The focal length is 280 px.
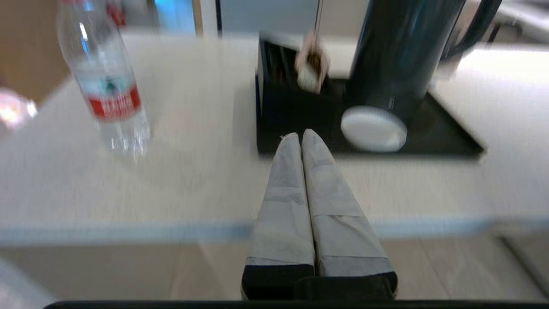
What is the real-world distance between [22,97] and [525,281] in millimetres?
2834

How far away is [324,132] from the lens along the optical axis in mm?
448

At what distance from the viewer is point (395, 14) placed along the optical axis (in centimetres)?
39.0

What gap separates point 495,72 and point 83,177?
0.925m

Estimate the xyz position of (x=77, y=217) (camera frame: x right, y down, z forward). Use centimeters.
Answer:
(-22.3, 7.0, 30.7)

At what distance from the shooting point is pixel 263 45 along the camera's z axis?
475mm

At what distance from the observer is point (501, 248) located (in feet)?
4.216

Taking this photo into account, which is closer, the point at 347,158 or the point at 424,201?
the point at 424,201

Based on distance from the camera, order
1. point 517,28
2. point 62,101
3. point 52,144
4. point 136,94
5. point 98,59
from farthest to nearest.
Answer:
point 517,28 > point 62,101 > point 52,144 > point 136,94 > point 98,59

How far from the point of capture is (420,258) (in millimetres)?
1250

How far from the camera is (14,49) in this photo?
1.636 meters

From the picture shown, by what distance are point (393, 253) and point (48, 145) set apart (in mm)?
1304

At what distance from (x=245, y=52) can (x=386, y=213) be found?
1.696ft

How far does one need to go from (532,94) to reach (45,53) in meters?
2.576

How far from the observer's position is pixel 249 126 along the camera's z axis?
0.452m

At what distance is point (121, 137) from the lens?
13.69 inches

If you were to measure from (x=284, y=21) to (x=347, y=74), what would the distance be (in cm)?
137.2

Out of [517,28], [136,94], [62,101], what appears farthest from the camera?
[517,28]

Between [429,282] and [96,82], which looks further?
[429,282]

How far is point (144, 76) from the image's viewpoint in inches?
21.60

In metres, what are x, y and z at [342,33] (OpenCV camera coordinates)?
(0.459, -0.842, 1.909)

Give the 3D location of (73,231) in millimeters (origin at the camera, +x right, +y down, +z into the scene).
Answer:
(-226, 85, 305)
